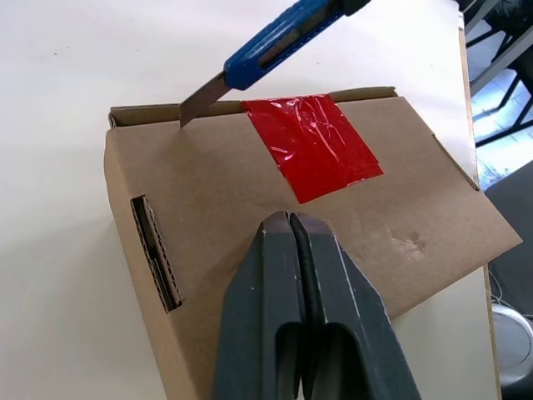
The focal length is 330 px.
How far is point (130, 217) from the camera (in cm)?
9.7
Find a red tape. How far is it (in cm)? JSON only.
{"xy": [313, 142], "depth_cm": 13.2}
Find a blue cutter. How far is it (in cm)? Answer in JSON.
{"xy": [279, 42], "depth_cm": 9.4}
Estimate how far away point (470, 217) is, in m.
0.136
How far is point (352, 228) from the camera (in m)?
0.114
